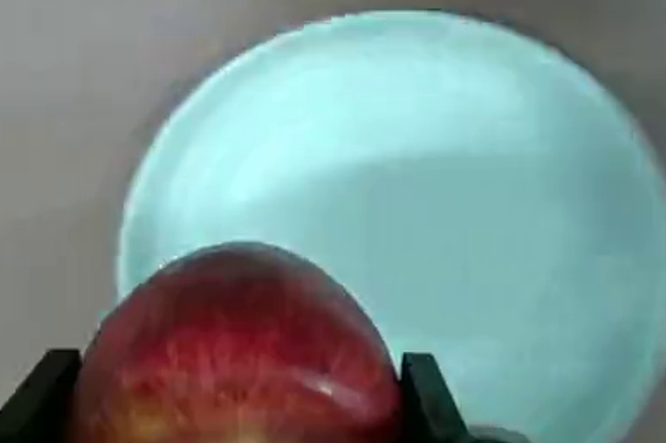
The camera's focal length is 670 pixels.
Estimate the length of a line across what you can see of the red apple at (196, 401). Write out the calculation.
Physical size ≈ 6.1 cm
Endpoints: (74, 401), (399, 401)
Size in pixels = 399 − 74 = 325 px
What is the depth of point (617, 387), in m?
0.246
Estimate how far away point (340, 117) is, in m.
0.244
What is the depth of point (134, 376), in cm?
11.8
